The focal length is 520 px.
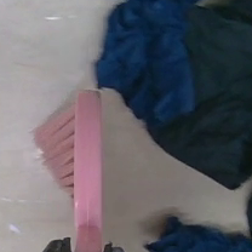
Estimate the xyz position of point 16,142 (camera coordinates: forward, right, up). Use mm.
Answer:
(278, -59, -9)

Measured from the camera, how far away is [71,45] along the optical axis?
25.6 cm

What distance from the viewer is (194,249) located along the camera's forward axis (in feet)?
0.899

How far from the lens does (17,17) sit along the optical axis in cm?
25.4

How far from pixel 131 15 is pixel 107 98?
4.7 centimetres

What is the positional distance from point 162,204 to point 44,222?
0.069 meters

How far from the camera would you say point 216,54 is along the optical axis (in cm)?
24.1

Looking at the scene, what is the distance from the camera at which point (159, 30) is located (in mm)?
240

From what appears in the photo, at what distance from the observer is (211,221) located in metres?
0.284

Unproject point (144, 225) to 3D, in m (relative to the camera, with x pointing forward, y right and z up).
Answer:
(0.289, 0.010, -0.056)

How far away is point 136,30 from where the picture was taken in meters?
0.233

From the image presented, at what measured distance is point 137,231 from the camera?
292 millimetres

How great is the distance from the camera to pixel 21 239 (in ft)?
0.990

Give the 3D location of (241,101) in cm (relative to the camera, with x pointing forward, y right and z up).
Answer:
(24.5, 5.4, 1.1)
